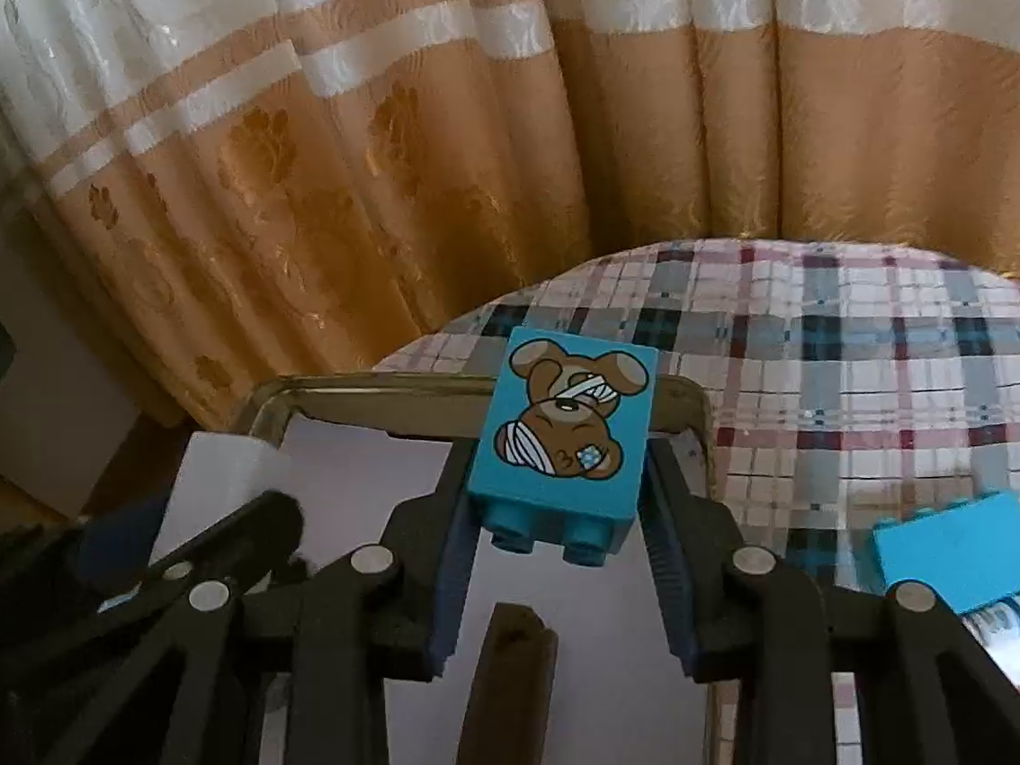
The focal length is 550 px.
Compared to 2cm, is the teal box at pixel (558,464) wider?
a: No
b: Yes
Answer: b
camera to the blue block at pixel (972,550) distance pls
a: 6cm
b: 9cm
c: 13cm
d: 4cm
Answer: c
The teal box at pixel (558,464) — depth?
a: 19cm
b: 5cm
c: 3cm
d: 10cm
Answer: d
